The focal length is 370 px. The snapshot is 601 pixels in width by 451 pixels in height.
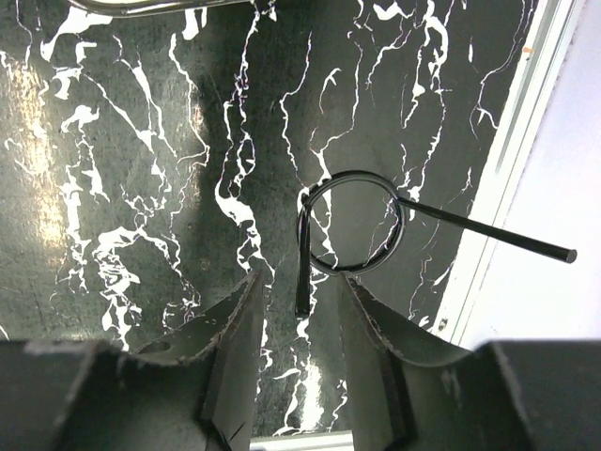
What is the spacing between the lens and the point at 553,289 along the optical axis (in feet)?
0.95

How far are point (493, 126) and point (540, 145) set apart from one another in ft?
0.14

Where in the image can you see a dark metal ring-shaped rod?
[394, 235]

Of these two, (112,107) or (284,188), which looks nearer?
(112,107)

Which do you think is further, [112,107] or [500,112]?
[500,112]

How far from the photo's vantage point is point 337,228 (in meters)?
0.27

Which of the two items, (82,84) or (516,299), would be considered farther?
(516,299)

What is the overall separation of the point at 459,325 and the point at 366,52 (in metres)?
0.25

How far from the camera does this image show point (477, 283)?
0.32 metres

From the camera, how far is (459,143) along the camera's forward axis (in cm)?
25.8

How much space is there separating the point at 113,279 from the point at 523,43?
1.036 feet

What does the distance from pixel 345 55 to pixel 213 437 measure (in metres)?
0.21

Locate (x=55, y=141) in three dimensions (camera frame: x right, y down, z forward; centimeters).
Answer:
(-14.3, -5.1, 21.0)

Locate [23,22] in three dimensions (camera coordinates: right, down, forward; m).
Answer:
(-0.142, -0.105, 0.184)

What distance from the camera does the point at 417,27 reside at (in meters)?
0.22

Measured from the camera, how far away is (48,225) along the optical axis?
229 mm

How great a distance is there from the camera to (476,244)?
0.977 feet

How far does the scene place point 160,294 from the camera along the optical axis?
0.869ft
